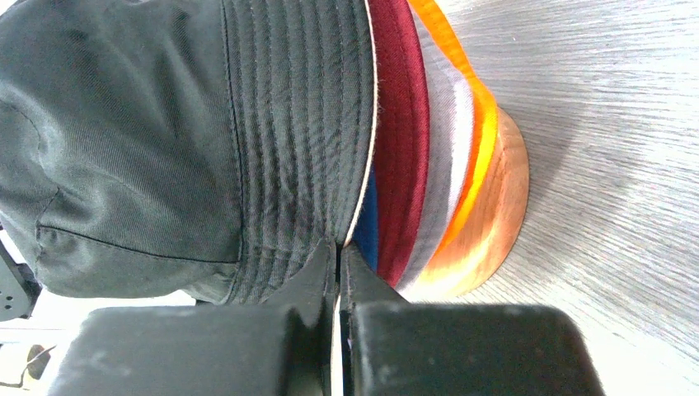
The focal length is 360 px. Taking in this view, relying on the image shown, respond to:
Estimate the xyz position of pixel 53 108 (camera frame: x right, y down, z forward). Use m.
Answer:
(-0.103, -0.033, 0.125)

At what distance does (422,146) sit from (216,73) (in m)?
0.084

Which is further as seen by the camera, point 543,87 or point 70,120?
point 543,87

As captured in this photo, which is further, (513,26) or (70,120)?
(513,26)

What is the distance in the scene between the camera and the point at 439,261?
0.679ft

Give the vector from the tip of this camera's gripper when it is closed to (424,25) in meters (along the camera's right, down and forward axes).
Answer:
(0.039, -0.099, 0.013)

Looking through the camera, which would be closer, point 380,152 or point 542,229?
point 380,152

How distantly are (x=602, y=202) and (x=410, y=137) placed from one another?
11.0 centimetres

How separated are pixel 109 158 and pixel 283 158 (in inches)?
2.44

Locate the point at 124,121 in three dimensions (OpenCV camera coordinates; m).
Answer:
(-0.082, -0.030, 0.131)

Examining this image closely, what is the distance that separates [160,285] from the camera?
15.0 cm

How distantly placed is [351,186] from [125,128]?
0.086 metres

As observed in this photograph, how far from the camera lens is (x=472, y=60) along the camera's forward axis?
0.283 metres

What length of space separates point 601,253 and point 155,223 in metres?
0.201

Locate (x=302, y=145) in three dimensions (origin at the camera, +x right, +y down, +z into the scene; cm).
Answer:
(-1.6, -2.1, 13.3)

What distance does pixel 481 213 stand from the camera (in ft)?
0.646

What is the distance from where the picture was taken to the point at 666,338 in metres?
0.144

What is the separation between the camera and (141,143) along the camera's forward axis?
0.131 m

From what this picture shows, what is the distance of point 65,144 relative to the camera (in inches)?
4.90

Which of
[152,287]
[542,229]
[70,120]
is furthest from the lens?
[542,229]

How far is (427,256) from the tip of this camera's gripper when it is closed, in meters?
0.048

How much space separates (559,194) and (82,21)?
23.8 centimetres

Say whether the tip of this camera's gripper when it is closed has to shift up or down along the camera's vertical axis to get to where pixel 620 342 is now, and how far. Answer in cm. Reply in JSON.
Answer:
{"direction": "down", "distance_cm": 4.5}

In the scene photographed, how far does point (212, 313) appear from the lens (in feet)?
0.112

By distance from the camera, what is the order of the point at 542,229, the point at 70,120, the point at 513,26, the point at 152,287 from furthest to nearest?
1. the point at 513,26
2. the point at 542,229
3. the point at 152,287
4. the point at 70,120

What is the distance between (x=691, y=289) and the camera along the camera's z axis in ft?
0.458

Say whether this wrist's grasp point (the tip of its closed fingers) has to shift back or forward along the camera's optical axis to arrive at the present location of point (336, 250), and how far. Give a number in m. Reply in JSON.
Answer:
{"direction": "back", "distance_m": 0.021}
